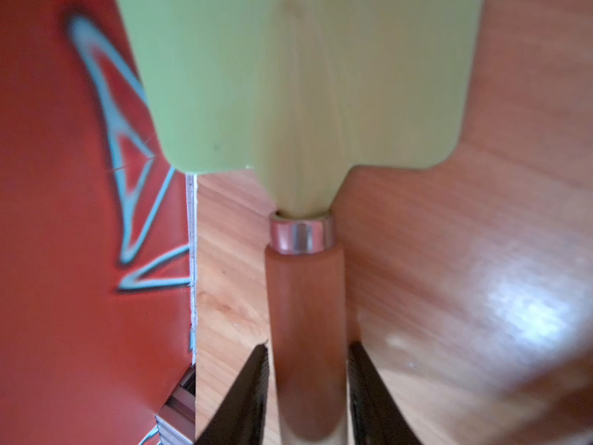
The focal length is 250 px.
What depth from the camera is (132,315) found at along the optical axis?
0.165 metres

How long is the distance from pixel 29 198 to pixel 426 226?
0.437ft

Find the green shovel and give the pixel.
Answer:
(304,96)

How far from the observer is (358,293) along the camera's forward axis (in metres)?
0.083

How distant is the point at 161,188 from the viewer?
14.6 centimetres

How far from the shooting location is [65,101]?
0.091 meters

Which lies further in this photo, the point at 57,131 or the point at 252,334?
the point at 252,334

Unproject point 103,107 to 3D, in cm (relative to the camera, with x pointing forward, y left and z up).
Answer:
(10.2, 7.7, 4.3)

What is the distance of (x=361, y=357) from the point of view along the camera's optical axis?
85 millimetres

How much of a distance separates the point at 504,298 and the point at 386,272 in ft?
0.097

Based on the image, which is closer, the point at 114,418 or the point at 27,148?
the point at 27,148

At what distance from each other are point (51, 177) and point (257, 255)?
8.1 cm

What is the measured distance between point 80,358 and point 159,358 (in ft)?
0.267

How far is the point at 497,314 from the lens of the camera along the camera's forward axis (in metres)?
0.066

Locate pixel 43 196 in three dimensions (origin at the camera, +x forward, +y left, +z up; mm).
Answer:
(97, 94, 9)

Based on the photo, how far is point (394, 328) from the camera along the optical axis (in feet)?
0.271

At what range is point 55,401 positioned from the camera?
137 millimetres
